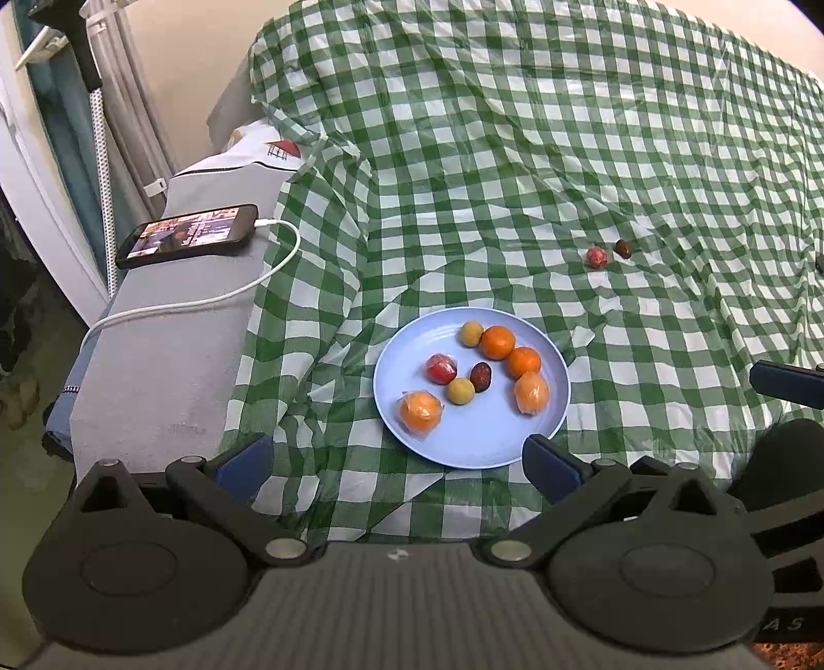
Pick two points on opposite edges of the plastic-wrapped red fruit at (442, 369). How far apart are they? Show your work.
Physical span ≈ 3.2 cm
Edges: (425, 369), (457, 369)
Span in the image = 457 - 425 = 32 px
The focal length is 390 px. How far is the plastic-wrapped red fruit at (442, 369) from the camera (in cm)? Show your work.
Distance from the camera = focal length × physical span / span in the image = 390 × 3.2 / 32 = 39.0 cm
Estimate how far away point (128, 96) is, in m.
0.594
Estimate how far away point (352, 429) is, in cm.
36.9
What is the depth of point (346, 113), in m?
0.593
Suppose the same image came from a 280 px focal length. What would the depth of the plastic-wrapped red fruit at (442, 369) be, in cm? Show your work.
Distance from the camera = focal length × physical span / span in the image = 280 × 3.2 / 32 = 28.0 cm
